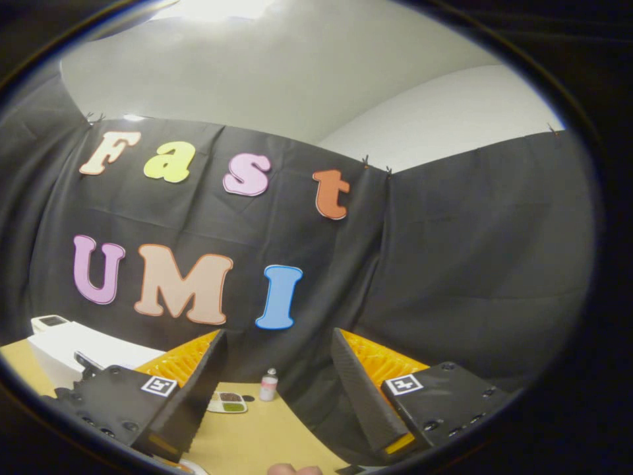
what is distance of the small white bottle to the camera about 24.5 inches
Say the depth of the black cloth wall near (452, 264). about 27.9 inches
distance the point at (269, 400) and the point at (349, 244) about 35.5 inches
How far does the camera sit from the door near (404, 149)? door not visible
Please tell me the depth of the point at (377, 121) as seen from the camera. about 68.9 inches
